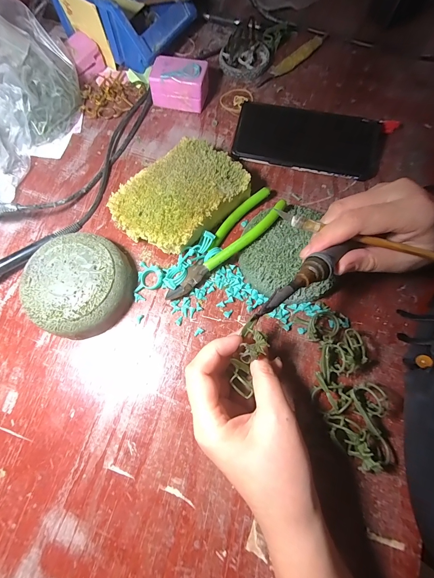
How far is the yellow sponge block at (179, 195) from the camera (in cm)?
29.0
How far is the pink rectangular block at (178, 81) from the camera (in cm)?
34.6
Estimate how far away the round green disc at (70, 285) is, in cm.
26.7
